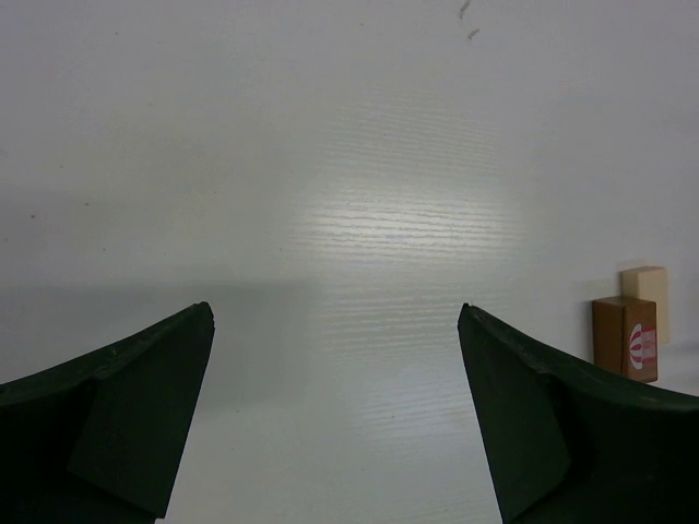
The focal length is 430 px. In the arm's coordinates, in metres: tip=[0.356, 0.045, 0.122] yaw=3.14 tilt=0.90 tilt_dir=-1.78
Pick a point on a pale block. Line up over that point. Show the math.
Pale block: at (641, 283)
Where the gripper would land: (294, 294)
Offset right in the image ≈ 0.257 m
Offset up in the image ≈ 0.001 m
Image right, in the arm's axes = (cos(yaw), sin(yaw)) = (cos(3.14), sin(3.14)) = (-1.000, 0.002)
Image up, in the arm's axes = (-sin(yaw), cos(yaw)) = (-0.002, -1.000)
Move = offset right × image right + offset up × image up = 0.257 × (-1.000, 0.002) + 0.001 × (-0.002, -1.000) = (-0.257, 0.000) m
New position = tip + move = (0.356, 0.045) + (-0.257, 0.000) = (0.099, 0.045) m
Length of the move = √((-0.257)² + 0.000²) = 0.257 m
Lined up to begin with (within 0.02 m)? 0.257 ≥ 0.02, so no
